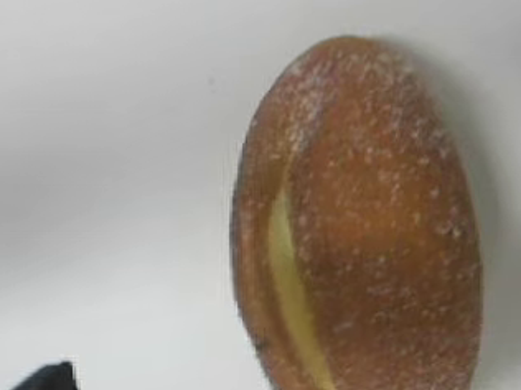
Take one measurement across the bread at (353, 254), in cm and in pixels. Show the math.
True size ≈ 6.2 cm
Opposite edges: (233, 254), (478, 254)
Size in the image = 478 - 233 = 245 px
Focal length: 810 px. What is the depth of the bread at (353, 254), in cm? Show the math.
Distance = focal length × true size / size in the image = 810 × 6.2 / 245 = 20.5 cm
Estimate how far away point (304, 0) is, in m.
0.252
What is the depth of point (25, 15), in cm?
25.5
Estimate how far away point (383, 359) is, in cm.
19.4
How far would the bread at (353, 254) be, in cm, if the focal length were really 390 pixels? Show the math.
Distance = focal length × true size / size in the image = 390 × 6.2 / 245 = 9.9 cm
